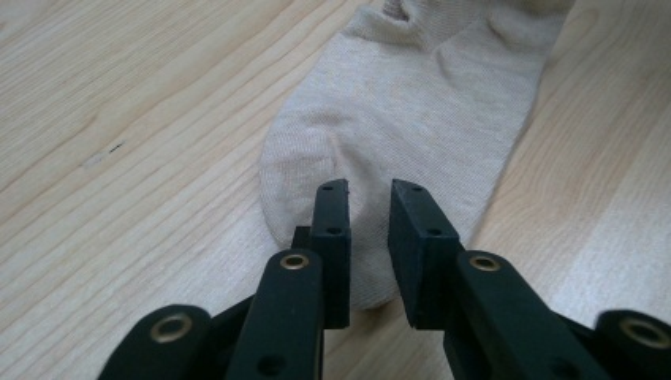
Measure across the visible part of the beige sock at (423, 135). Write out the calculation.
Real size ≈ 8.0 cm
Opposite edges: (304, 80), (501, 171)
Size in the image = √((501 − 304)² + (171 − 80)²) = 217 px
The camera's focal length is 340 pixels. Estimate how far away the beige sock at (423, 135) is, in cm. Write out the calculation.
Depth = focal length × real size ÷ size in the image = 340 × 8.0 ÷ 217 = 12.5 cm
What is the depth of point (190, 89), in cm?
14.9
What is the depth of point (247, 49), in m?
0.158
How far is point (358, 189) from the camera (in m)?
0.106
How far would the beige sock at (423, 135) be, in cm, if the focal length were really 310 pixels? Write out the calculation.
Depth = focal length × real size ÷ size in the image = 310 × 8.0 ÷ 217 = 11.4 cm
